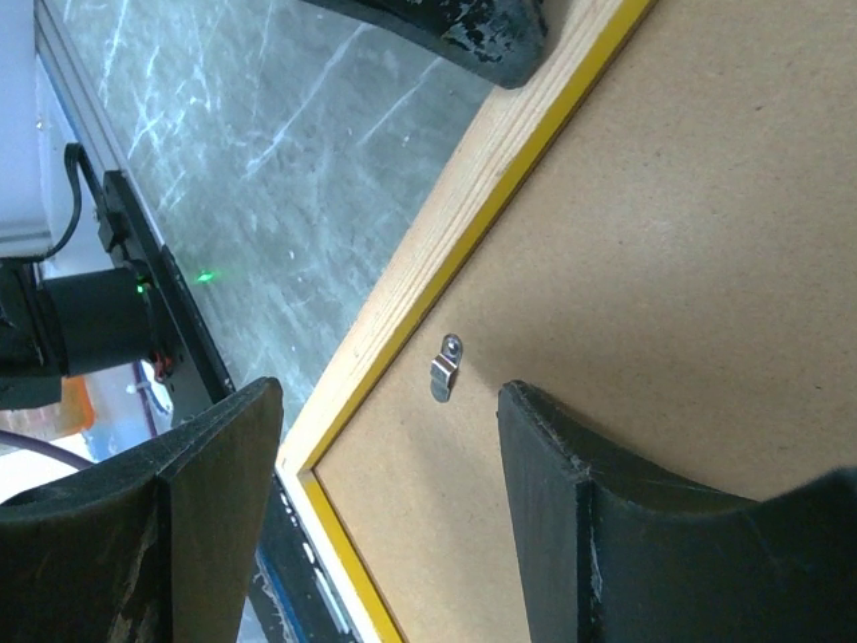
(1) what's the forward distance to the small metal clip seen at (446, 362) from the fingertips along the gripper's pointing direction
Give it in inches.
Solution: 0.8
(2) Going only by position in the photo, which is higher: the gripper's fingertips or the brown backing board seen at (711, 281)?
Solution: the brown backing board seen at (711, 281)
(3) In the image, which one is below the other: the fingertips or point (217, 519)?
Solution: point (217, 519)
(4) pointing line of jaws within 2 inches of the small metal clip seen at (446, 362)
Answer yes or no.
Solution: yes
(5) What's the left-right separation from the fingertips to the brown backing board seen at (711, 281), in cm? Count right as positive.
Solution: 6.3
